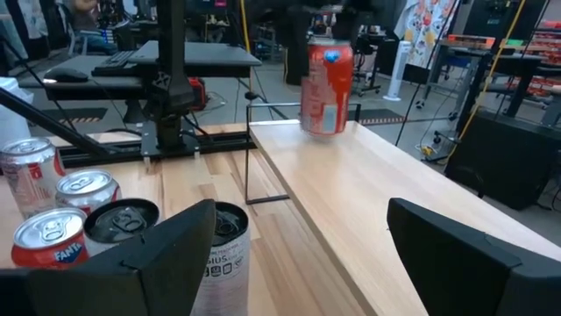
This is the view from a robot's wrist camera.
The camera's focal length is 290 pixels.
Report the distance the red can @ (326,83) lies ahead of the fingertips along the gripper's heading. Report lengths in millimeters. 279 mm more.
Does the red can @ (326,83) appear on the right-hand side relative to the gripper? Yes
